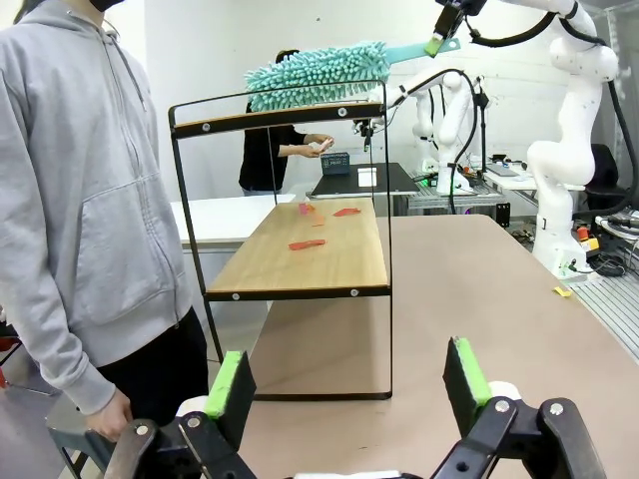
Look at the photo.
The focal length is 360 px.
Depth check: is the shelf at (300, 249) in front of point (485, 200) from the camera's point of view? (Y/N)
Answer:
Y
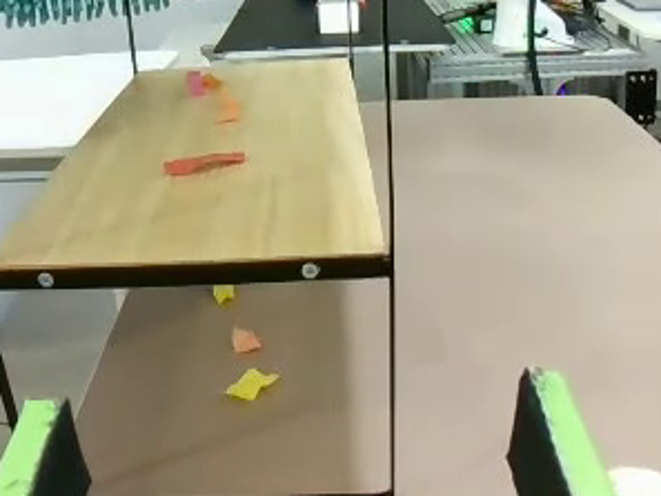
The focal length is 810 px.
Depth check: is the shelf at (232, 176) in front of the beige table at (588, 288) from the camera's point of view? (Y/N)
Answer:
Y
